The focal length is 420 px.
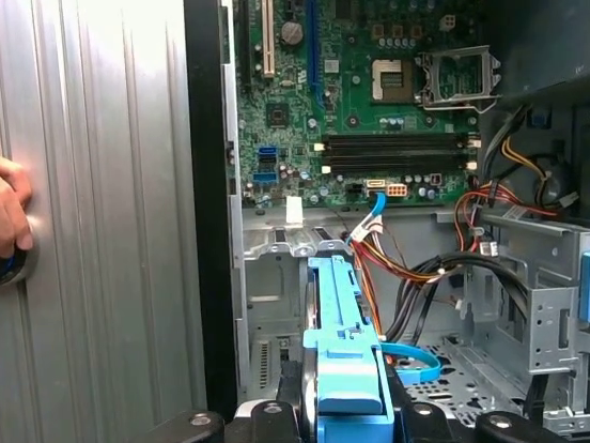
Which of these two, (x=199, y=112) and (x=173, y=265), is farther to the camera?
(x=173, y=265)

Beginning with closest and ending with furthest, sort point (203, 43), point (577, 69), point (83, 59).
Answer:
point (203, 43) < point (577, 69) < point (83, 59)

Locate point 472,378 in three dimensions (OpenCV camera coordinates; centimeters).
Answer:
(15.9, 14.0, 37.1)

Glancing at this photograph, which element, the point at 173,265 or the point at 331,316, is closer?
the point at 331,316

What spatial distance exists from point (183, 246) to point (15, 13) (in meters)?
0.267

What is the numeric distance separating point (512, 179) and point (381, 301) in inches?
7.40

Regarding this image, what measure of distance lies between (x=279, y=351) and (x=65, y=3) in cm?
38.4

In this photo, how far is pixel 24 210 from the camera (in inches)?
16.51

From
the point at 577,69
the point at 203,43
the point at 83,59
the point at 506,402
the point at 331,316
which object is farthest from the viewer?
the point at 83,59

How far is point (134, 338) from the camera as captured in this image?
0.443 metres

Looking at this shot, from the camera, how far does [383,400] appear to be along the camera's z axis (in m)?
0.116

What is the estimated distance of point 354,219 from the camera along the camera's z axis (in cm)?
42.6

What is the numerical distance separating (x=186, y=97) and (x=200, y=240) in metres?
0.214

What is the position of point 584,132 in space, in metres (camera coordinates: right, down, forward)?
(0.293, -0.090, 0.413)

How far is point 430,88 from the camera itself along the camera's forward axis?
0.402 metres

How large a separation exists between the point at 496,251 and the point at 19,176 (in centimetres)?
45.3

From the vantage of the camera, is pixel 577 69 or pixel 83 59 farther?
pixel 83 59

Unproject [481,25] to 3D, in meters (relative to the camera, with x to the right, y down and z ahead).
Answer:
(0.181, -0.190, 0.399)

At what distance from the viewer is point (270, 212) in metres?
0.416

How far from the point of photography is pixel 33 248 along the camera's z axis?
41.7 centimetres

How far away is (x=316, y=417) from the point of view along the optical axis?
111 millimetres

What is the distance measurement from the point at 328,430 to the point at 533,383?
26.9 cm

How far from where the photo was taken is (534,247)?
33.2 cm
